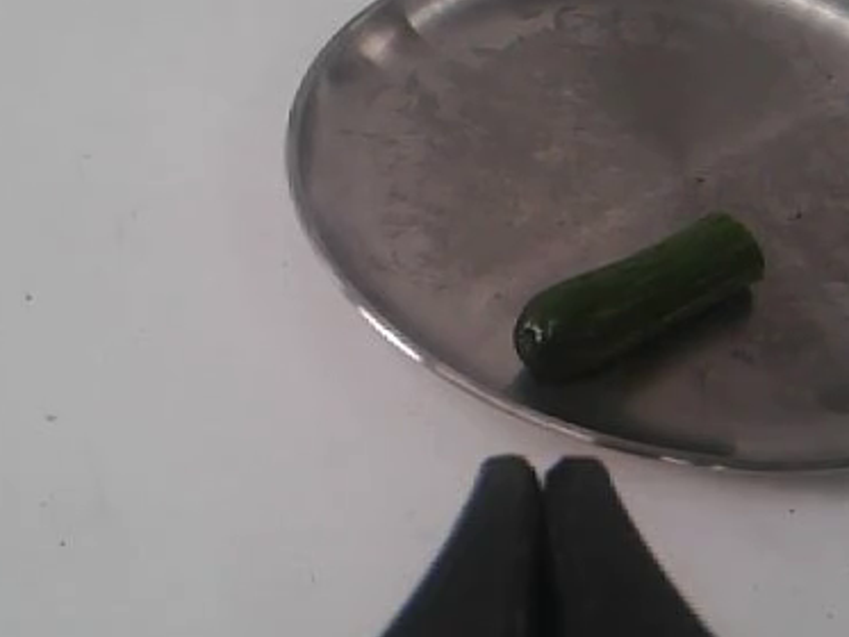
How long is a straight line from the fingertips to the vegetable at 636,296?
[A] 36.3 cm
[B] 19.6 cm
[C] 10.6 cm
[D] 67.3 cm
B
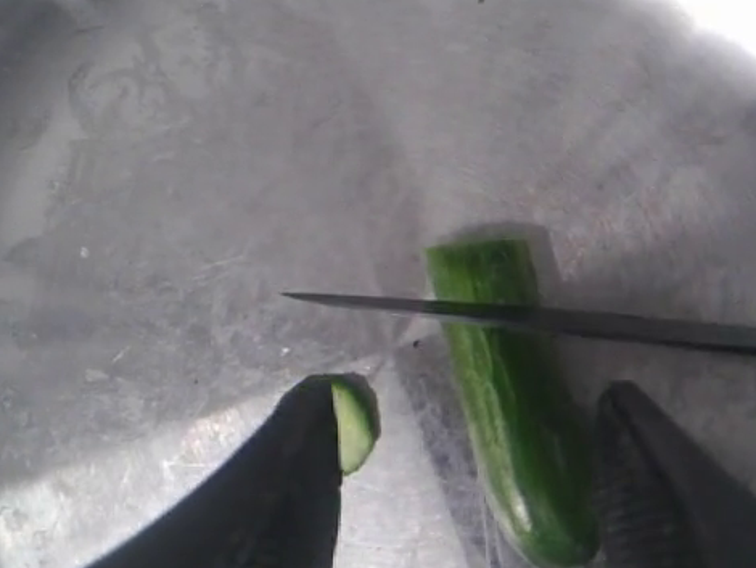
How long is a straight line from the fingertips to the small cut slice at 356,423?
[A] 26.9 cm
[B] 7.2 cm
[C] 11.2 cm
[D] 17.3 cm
B
